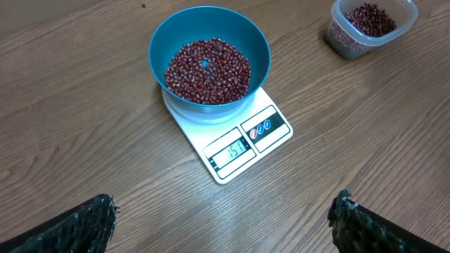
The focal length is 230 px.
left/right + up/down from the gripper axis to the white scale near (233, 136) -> Right 13 mm, down 97 mm
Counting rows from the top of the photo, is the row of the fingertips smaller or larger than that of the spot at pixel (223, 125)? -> Larger
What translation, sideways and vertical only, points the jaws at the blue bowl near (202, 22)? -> Left 37 mm, up 63 mm
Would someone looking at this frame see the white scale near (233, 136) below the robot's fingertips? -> No
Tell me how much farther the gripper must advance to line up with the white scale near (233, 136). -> 243 mm
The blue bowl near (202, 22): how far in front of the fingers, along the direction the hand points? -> 320 mm
